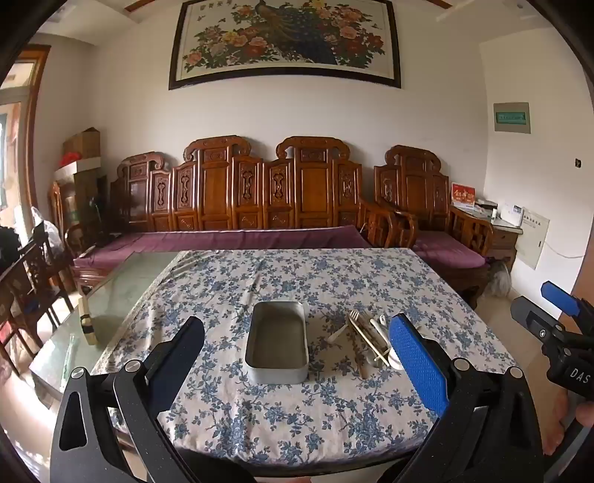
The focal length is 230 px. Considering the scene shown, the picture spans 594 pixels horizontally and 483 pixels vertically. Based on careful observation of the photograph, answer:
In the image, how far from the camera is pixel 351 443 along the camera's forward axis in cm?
27.3

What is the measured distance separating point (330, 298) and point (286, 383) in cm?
32.0

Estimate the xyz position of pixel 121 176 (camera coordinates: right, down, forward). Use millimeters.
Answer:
(-1492, -654, 1445)

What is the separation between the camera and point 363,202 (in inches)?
57.79

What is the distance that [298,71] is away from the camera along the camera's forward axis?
1.26 metres

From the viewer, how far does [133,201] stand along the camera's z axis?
1.51 metres

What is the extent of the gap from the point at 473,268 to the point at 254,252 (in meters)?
1.28

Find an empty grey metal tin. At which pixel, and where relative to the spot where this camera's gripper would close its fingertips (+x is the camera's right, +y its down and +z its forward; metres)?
(277,344), offset (-0.045, 0.174, 0.363)

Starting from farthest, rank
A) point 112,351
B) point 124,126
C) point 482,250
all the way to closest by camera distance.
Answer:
1. point 124,126
2. point 482,250
3. point 112,351

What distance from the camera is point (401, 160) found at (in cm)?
151.0

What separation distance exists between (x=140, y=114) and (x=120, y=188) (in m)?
0.66

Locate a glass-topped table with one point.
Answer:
(111, 294)

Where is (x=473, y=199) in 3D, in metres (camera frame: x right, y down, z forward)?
(1.555, -0.472, 1.528)

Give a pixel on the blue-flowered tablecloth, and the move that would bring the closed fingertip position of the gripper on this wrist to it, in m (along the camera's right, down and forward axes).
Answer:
[297,420], offset (0.001, 0.257, 0.190)

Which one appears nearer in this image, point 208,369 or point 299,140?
point 208,369

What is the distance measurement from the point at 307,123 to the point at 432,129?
1044 mm

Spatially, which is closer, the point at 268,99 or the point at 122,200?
the point at 268,99

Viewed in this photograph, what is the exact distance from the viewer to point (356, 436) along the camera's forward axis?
28.4cm

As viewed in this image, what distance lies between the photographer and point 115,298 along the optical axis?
0.59 m

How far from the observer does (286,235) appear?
1446 mm
